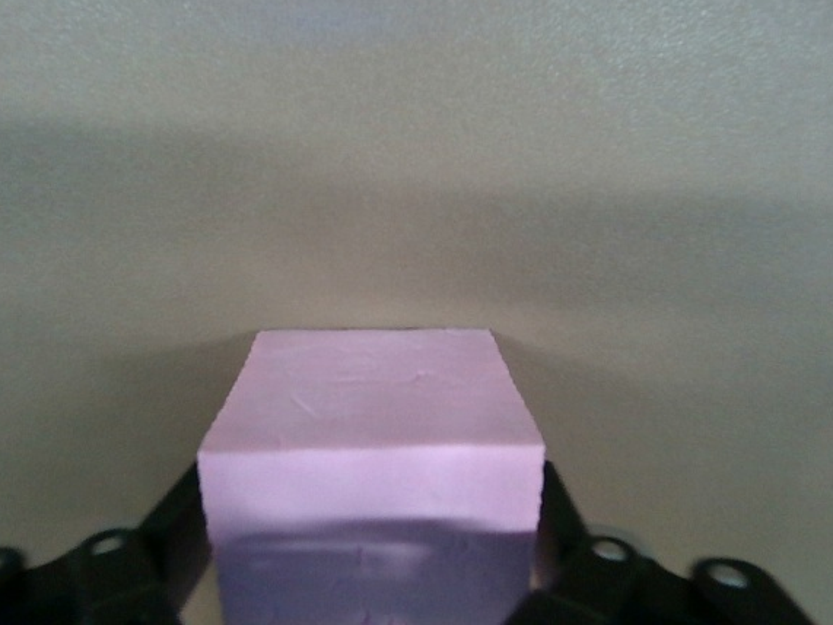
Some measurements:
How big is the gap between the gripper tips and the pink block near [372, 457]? It's 6.5 centimetres.
